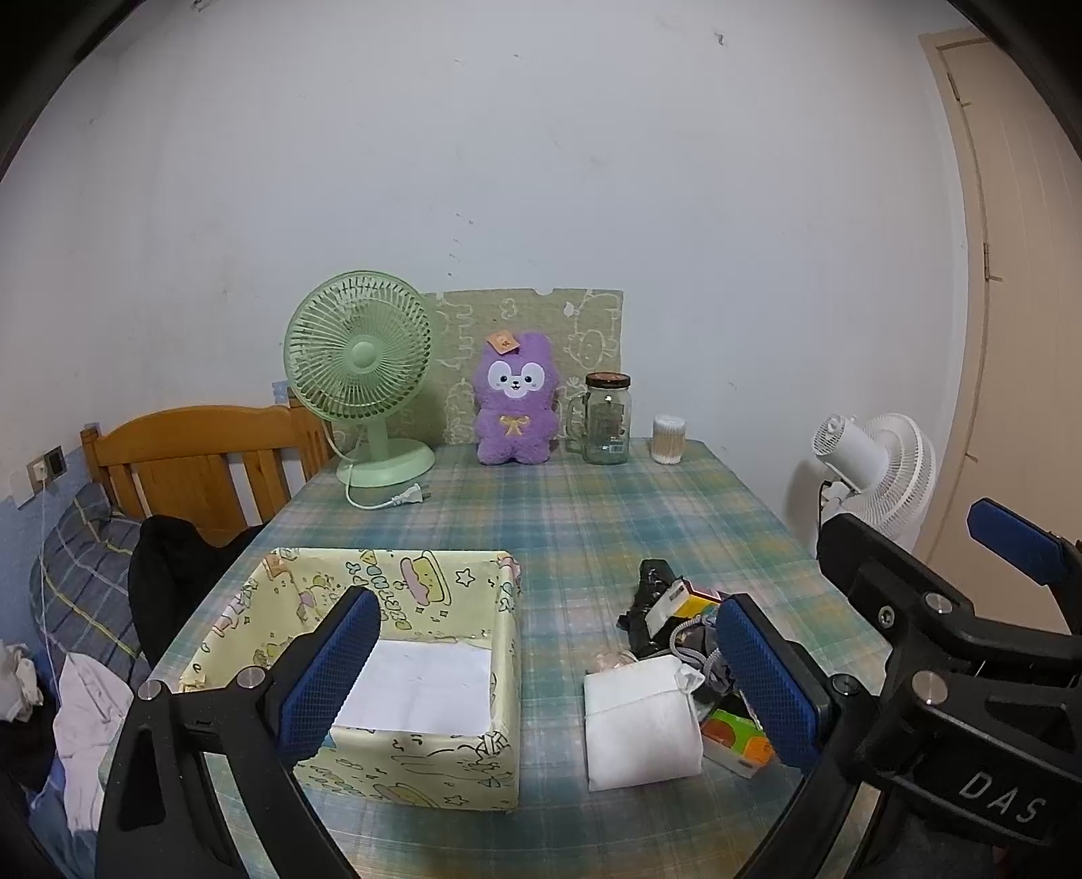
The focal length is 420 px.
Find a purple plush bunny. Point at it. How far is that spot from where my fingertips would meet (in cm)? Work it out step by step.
Where the fingertips would meet: at (544, 581), depth ≈ 13.1 cm
Purple plush bunny: at (517, 410), depth ≈ 65.5 cm
Ahead = object depth − fingertip depth = 65.5 − 13.1 = 52.4 cm
Right of the fingertips ≈ -4.4 cm
Down from the fingertips ≈ -13.3 cm
Straight-line distance = √(ahead² + right² + down²) = √(52.4² + (-4.4)² + (-13.3)²) = 54.2 cm
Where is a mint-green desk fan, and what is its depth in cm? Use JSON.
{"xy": [362, 369], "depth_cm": 50.0}
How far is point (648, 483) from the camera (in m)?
0.611
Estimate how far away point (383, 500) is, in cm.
56.8
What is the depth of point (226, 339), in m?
0.644
